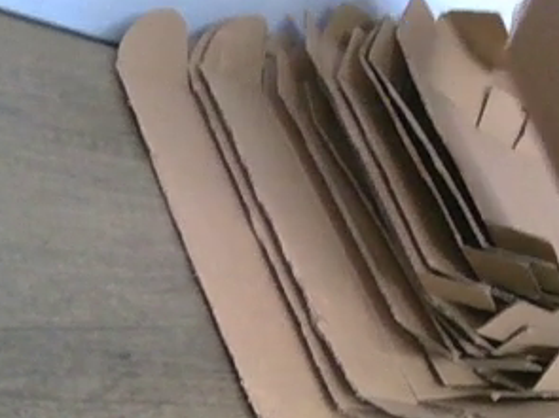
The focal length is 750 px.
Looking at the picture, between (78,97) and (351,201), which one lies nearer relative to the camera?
(78,97)

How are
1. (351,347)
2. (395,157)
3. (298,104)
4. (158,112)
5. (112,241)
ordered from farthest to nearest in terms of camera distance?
(298,104) → (395,157) → (158,112) → (351,347) → (112,241)

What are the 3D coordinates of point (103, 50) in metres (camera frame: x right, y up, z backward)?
(-0.113, 0.101, -0.477)

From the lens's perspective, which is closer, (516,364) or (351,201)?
(516,364)

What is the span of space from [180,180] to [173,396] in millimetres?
142

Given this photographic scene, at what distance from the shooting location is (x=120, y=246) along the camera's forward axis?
0.358 metres

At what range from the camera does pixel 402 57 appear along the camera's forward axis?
53.1cm

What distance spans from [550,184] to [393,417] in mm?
368

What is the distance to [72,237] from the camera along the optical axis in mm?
343

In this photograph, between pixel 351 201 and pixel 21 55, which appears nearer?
pixel 21 55

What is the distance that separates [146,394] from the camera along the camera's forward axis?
0.304m

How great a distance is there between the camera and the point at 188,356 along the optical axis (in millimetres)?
332

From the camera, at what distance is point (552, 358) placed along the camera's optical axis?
0.401 m

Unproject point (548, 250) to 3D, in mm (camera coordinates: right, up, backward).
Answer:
(150, -24, -420)

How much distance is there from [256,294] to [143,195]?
0.264ft

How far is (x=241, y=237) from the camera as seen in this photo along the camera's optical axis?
1.351 ft

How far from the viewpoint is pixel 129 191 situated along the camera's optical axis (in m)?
0.391

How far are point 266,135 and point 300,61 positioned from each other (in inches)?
3.13

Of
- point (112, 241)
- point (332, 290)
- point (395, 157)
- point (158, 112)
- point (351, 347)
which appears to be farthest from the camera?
point (395, 157)

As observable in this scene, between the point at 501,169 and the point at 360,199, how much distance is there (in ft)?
0.611

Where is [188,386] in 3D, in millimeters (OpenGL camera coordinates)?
(-40, -78, -320)

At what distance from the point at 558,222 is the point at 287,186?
0.254 metres

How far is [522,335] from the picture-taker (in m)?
0.409
